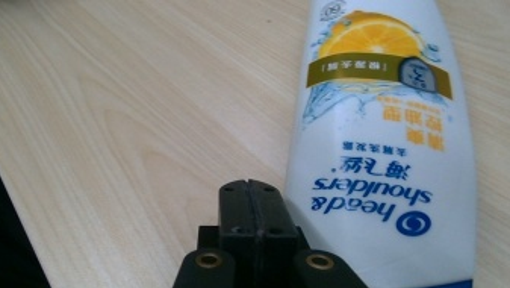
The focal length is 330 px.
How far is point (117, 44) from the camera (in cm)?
21.8
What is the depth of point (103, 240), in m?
0.148
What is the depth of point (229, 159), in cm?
15.4
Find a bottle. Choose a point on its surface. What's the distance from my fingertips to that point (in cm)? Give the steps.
Where the fingertips would meet: at (238, 201), depth: about 11.2 cm
Bottle: at (382, 184), depth: about 10.7 cm
Forward = object depth - fingertip depth = 10.7 - 11.2 = -0.5 cm
Right of the fingertips: about 4.6 cm
Down from the fingertips: about -0.6 cm
Distance = sqrt(forward^2 + right^2 + down^2) = sqrt((-0.5)^2 + 4.6^2 + (-0.6)^2) = 4.7 cm
